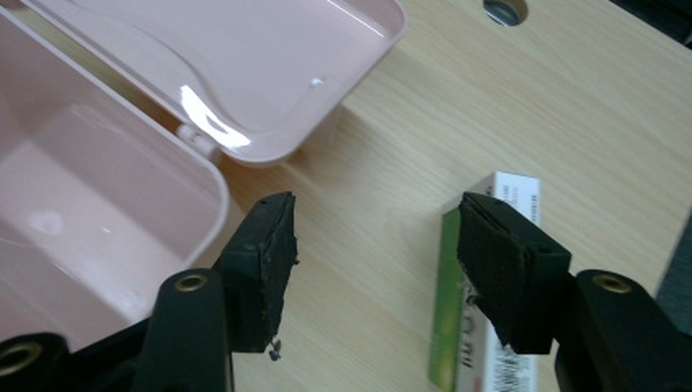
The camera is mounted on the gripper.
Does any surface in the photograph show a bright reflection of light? Yes, bright glare is visible on the glossy plastic at the upper left.
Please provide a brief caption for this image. Gripper above a desk with containers
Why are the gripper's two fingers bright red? The gripper's fingers are not red; they are black.
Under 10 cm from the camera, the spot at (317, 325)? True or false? False
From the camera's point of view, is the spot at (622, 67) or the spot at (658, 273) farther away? spot at (622, 67)
